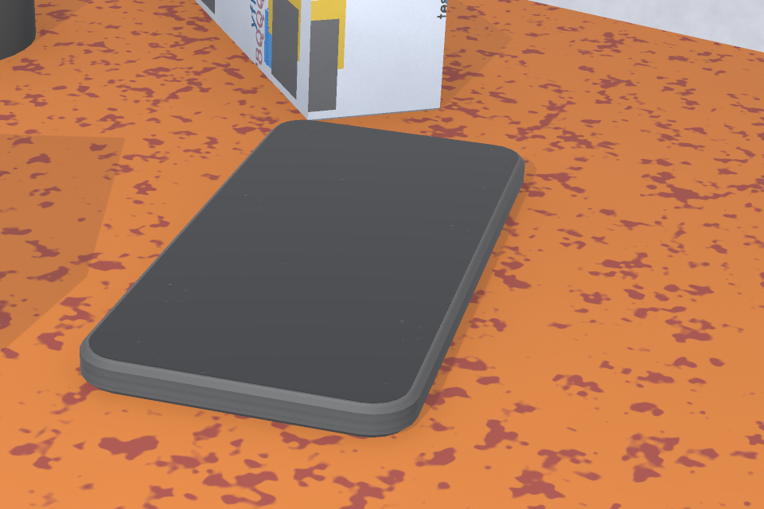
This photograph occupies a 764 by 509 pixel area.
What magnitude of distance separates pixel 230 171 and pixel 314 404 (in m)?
0.142

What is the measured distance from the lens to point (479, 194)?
1.417 ft

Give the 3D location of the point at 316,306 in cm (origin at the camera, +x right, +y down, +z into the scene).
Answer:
(-1.5, 1.2, 36.8)

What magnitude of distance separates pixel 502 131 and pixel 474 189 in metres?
0.068

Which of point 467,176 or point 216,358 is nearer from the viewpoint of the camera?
point 216,358

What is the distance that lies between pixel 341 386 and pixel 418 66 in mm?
190

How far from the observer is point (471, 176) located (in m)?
0.443

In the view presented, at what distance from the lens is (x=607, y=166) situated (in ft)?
1.564

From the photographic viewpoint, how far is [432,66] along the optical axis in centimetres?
50.6

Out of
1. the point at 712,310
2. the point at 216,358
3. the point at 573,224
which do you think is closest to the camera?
the point at 216,358

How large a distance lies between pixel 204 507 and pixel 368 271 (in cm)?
9.5

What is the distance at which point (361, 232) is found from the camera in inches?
15.98

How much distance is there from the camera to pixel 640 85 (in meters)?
0.545

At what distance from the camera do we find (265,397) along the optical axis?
13.13 inches

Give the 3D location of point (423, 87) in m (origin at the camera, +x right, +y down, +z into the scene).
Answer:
(0.013, -0.053, 0.508)

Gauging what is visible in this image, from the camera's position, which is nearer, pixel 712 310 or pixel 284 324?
pixel 284 324

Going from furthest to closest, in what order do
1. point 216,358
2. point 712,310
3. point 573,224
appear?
point 573,224 > point 712,310 > point 216,358

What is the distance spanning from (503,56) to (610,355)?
0.217 m

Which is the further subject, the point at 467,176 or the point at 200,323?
the point at 467,176

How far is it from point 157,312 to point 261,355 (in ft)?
0.100

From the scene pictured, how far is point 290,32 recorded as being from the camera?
0.503 m

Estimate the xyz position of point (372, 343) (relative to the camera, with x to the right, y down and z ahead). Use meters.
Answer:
(-0.002, 0.020, 0.353)

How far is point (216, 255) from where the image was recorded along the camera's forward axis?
1.278 feet
